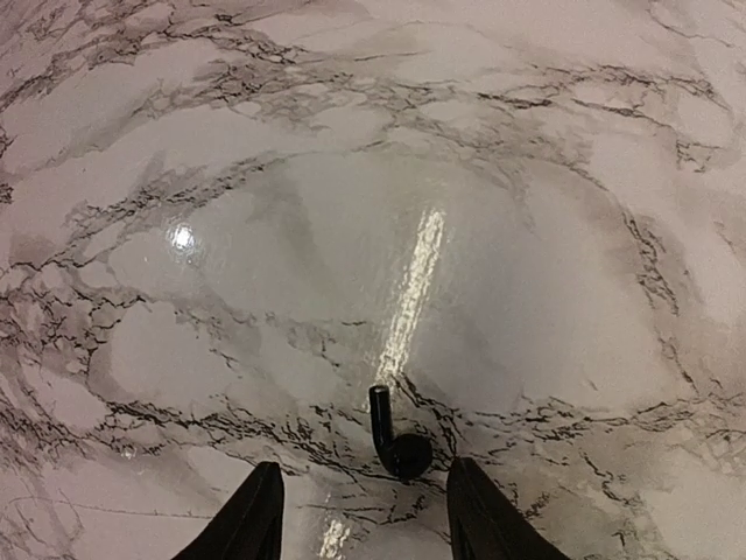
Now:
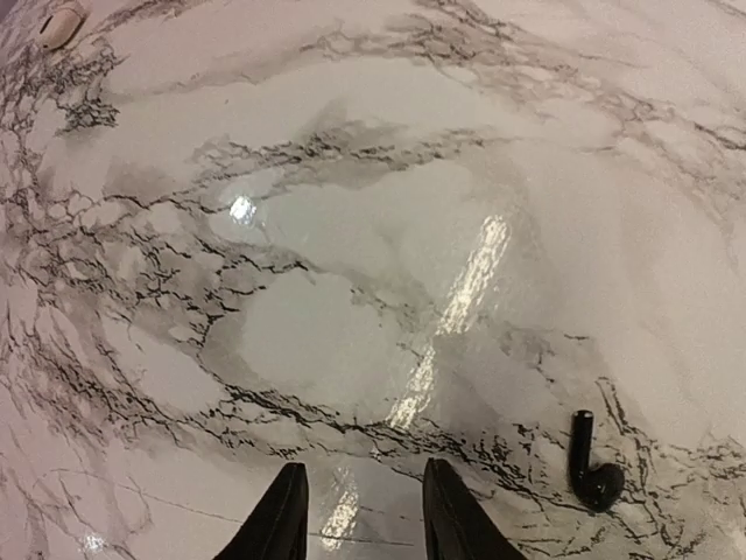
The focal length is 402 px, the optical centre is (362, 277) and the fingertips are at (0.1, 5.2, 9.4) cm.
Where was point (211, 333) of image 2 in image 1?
[92, 363]
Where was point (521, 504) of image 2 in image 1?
[335, 477]
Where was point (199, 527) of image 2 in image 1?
[113, 524]
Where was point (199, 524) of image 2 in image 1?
[112, 521]
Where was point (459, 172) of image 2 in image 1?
[245, 197]
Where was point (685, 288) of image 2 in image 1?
[470, 259]
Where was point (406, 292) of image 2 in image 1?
[212, 307]
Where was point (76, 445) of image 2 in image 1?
[22, 474]
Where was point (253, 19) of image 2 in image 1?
[100, 90]
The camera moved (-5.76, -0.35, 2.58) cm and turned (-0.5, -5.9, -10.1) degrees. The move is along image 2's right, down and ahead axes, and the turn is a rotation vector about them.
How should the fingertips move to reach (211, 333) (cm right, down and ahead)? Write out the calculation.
Same point in image 1: (92, 363)
Lens distortion: too large to triangulate
Depth ≈ 14.2 cm
Right of the camera ≈ -5.6 cm
Down from the camera ≈ 2.1 cm
Offset = (right, down, depth) − fingertips = (-5.6, 2.1, 14.2) − (0.1, 5.2, 9.4) = (-5.7, -3.1, 4.8) cm
Would closing now pinch that exact spot? no
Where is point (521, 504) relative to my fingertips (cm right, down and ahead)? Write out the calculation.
Same point in image 1: (335, 477)
Lens distortion: too large to triangulate
Depth ≈ 10.5 cm
Right of the camera ≈ 5.0 cm
Down from the camera ≈ 7.1 cm
Offset = (right, down, depth) − fingertips = (5.0, 7.1, 10.5) − (0.1, 5.2, 9.4) = (4.9, 1.9, 1.1) cm
Would closing now pinch that exact spot? no
